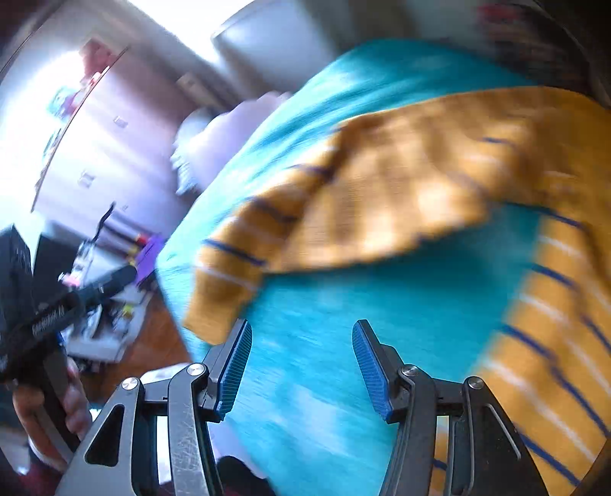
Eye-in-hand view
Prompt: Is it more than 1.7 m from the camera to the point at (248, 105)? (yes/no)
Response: no

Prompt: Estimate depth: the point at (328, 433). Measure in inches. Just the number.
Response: 4.9

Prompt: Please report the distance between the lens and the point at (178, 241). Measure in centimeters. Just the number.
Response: 27.8

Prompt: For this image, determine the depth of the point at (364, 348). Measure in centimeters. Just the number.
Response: 9.5

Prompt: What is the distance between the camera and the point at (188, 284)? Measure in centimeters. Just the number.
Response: 23.0

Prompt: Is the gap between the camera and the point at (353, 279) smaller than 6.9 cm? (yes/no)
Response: no

